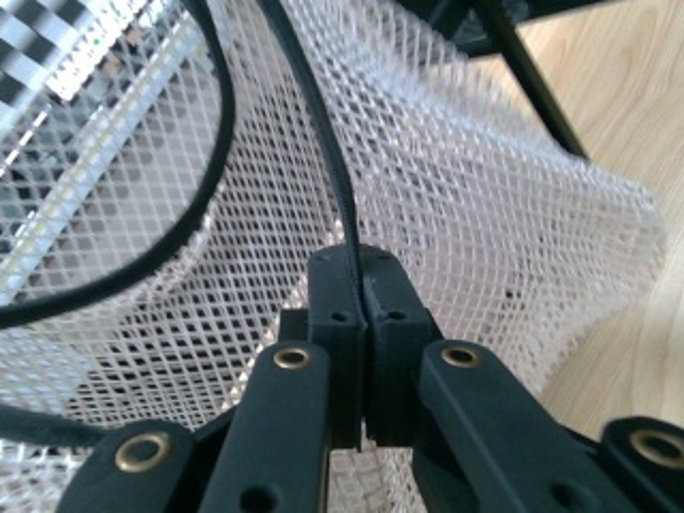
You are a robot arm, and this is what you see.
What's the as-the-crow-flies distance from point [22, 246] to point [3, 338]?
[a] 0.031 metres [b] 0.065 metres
a
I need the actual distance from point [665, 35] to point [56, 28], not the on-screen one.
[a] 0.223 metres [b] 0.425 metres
b
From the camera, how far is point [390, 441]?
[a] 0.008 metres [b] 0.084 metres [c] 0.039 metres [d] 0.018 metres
b
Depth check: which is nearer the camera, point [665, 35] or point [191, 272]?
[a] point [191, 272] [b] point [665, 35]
a
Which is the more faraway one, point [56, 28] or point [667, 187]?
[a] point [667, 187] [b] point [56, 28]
a
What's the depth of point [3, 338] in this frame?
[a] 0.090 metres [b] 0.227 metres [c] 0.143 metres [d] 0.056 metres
c
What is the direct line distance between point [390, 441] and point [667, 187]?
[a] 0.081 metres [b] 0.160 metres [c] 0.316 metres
c
